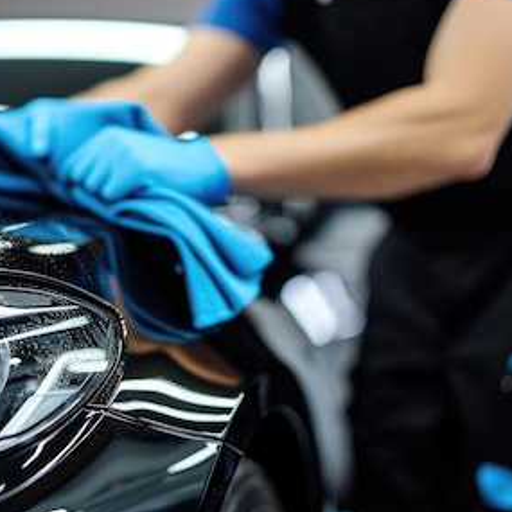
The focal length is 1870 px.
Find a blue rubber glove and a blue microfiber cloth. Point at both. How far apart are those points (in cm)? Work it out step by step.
Blue rubber glove: at (146, 166), depth ~ 169.4 cm
Blue microfiber cloth: at (142, 211), depth ~ 163.5 cm
Gap in the image plane ~ 4.3 cm
Depth gap = 169.4 - 163.5 = 5.9 cm
Straight-line distance = sqrt(gap in the image plane**2 + depth gap**2) = sqrt(4.3**2 + 5.9**2) = 7.3 cm
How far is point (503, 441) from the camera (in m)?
1.805
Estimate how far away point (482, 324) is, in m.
1.833
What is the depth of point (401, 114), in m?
1.755
